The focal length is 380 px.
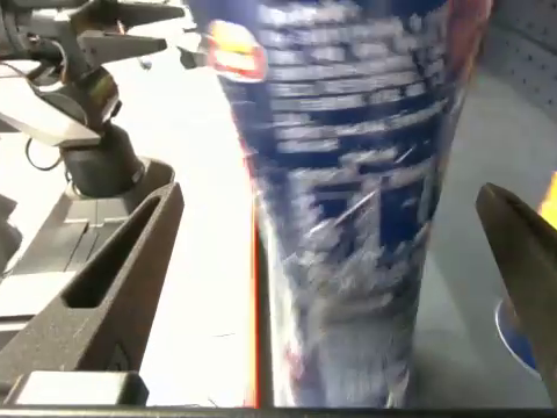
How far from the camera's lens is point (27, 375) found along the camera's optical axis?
0.067 m

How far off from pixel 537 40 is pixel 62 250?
22.37 inches

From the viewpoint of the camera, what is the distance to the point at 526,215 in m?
0.098

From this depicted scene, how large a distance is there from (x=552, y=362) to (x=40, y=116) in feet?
1.551

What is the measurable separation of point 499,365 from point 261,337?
149mm

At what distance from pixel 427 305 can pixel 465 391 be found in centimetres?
5.4

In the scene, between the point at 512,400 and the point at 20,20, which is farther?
the point at 20,20

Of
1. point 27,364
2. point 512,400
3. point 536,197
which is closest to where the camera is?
point 27,364

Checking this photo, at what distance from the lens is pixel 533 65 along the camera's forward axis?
37.2 centimetres

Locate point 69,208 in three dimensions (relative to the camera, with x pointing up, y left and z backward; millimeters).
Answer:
(1, 265, -496)

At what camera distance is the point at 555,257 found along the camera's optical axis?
0.283 feet

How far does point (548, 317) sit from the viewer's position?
0.084 meters

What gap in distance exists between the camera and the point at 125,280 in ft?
0.297

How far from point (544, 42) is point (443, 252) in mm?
274

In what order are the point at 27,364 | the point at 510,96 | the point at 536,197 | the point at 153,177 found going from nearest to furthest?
1. the point at 27,364
2. the point at 536,197
3. the point at 510,96
4. the point at 153,177

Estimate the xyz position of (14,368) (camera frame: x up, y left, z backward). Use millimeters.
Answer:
(-28, 47, -70)

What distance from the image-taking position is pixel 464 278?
0.242 m

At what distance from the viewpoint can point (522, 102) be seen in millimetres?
367

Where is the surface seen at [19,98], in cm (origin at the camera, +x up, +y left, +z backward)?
(11.4, 26.5, -40.2)

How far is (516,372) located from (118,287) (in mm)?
207

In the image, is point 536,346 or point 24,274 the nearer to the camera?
point 536,346

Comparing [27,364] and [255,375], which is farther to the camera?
[255,375]

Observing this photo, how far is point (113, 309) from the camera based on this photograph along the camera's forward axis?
8.4cm
